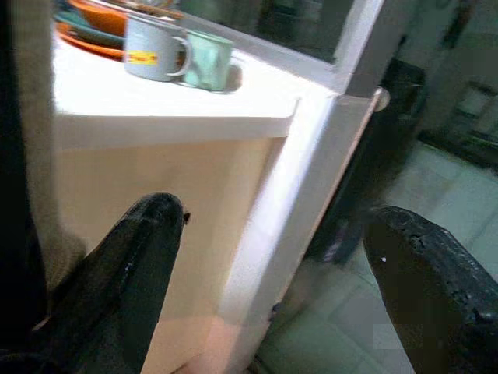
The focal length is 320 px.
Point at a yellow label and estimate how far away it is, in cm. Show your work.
Location: (138, 58)
Opposite edges: (127, 56), (156, 59)
Size in the image = √((156 - 127)² + (59 - 56)²) = 29 px
Real size ≈ 4.0 cm
Depth = focal length × real size / size in the image = 320 × 4.0 / 29 = 44.1 cm
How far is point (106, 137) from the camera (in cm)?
29.7
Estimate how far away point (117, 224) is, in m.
0.076
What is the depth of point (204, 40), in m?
0.463
